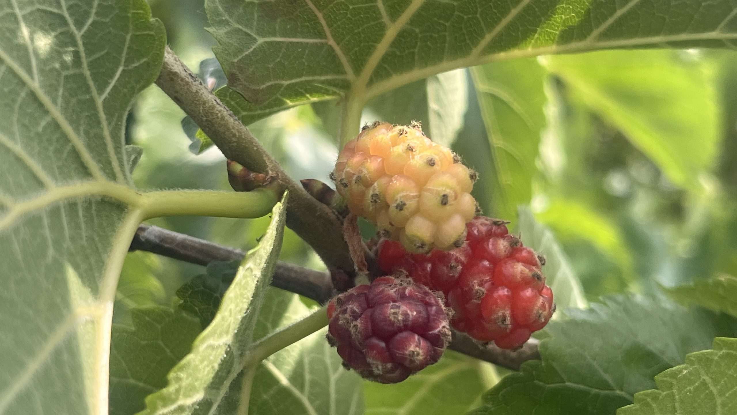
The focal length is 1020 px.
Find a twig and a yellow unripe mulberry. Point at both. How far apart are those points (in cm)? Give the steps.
Twig: at (301, 284), depth ≈ 12.2 cm
Yellow unripe mulberry: at (407, 186), depth ≈ 10.4 cm
Difference across the image ≈ 1.6 cm
Depth difference = 12.2 - 10.4 = 1.8 cm
Distance = √(difference across the image² + depth difference²) = √(1.6² + 1.8²) = 2.4 cm
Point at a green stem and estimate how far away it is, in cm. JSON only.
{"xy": [209, 203], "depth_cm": 10.4}
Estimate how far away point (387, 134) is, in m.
0.107
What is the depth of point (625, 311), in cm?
12.4
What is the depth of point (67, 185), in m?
0.097
